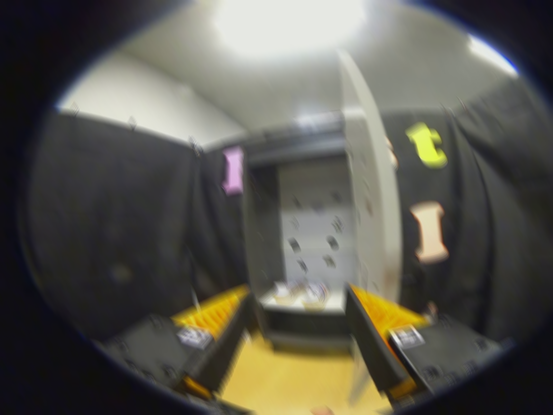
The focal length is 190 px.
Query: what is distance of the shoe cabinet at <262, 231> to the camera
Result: 26.5 in
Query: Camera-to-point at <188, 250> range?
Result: 40.4 in
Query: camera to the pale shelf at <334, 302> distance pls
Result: 20.3 in
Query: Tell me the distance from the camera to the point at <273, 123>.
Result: 65.6 in
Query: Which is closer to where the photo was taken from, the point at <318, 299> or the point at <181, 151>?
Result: the point at <318, 299>
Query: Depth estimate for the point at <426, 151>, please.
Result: 29.0 in
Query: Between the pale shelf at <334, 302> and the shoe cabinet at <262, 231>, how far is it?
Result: 14.9 in
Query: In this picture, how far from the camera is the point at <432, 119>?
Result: 28.5 in
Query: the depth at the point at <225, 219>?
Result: 40.1 in
